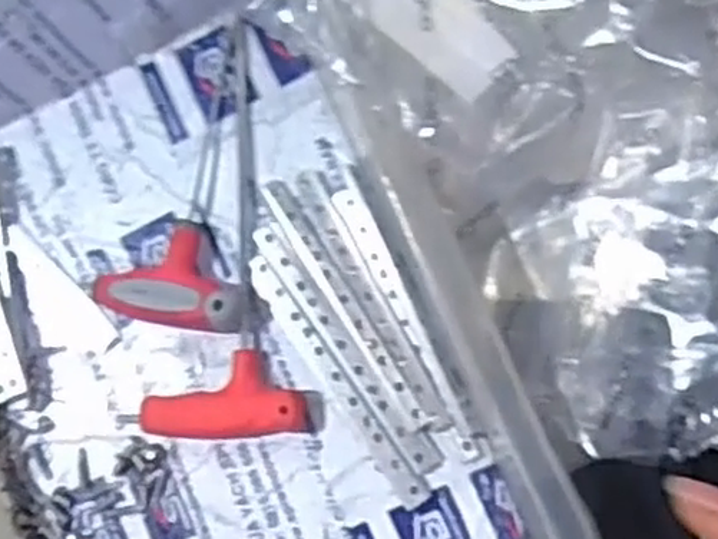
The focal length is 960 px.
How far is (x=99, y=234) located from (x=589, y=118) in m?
0.235

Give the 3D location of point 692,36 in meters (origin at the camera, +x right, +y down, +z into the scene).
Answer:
(0.122, -0.085, 0.358)

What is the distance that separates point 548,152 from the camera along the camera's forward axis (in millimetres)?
403

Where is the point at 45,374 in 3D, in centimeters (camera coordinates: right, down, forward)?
(-15.3, 5.1, 46.2)

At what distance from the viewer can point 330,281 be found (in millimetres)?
440

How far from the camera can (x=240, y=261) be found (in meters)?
0.449

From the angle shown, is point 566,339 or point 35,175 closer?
point 566,339

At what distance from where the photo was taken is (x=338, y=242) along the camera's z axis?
0.441m

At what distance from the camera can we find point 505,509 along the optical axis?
1.388ft

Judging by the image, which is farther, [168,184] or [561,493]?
[168,184]

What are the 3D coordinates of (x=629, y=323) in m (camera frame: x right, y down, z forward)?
(0.104, 0.021, 0.374)

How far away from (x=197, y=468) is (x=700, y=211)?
0.808 feet

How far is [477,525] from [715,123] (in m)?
0.195

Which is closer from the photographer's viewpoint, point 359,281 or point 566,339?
point 566,339

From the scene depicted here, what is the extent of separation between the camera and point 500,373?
36.9cm

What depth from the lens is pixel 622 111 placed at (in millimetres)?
386

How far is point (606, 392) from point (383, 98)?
0.470ft

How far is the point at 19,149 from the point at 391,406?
22.2 centimetres

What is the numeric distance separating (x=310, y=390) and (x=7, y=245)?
0.537ft

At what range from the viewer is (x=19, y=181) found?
46.7 cm

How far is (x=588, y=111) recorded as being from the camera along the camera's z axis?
0.387 metres
